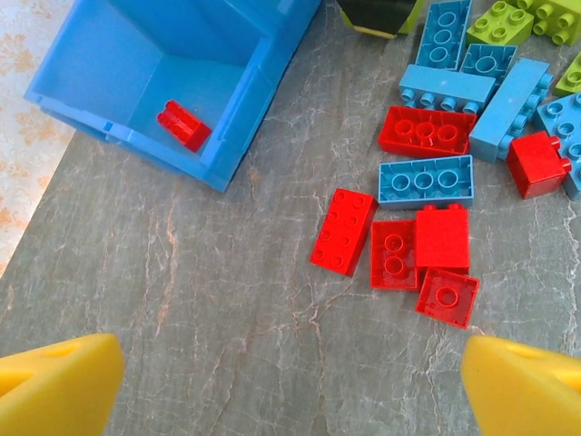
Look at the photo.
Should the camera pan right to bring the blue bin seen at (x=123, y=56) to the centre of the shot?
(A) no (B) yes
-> (A)
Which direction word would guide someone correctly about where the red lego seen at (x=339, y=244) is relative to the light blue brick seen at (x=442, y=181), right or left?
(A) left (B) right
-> (A)
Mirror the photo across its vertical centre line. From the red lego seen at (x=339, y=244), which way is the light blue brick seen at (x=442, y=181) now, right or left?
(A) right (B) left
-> (B)
